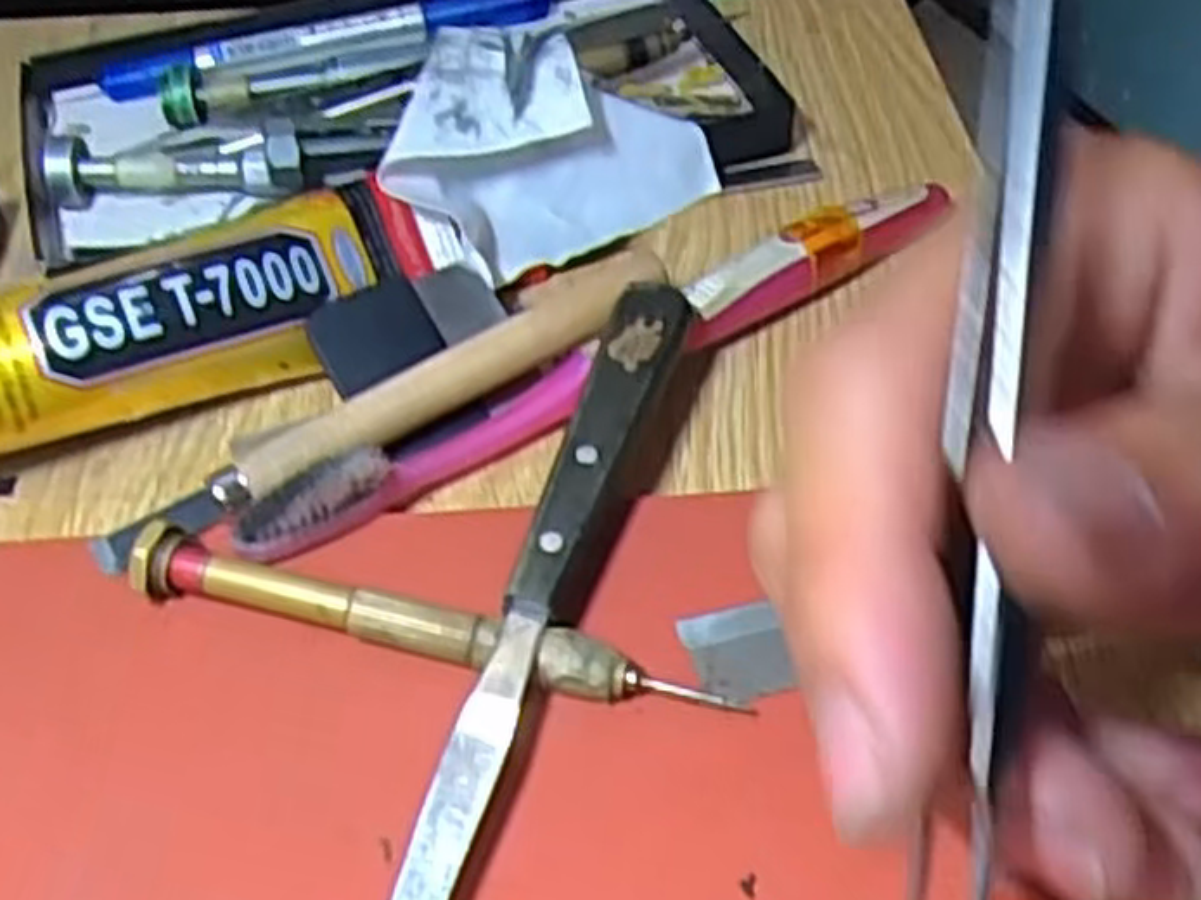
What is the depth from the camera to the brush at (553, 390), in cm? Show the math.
Edge pixels: (237, 548), (946, 187)
Actual span across the line of sight ≈ 17.2 cm
Span in the image = sqrt((946 - 237)^2 + (548 - 187)^2) = 796 px
Focal length ≈ 1270 px
Distance from the camera = focal length * actual span / span in the image = 1270 * 17.2 / 796 = 27.4 cm
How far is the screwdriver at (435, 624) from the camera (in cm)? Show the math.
Edge pixels: (131, 549), (751, 711)
Actual span across the line of sight ≈ 11.2 cm
Span in the image = sqrt((751 - 131)^2 + (711 - 549)^2) = 641 px
Distance from the camera = focal length * actual span / span in the image = 1270 * 11.2 / 641 = 22.2 cm
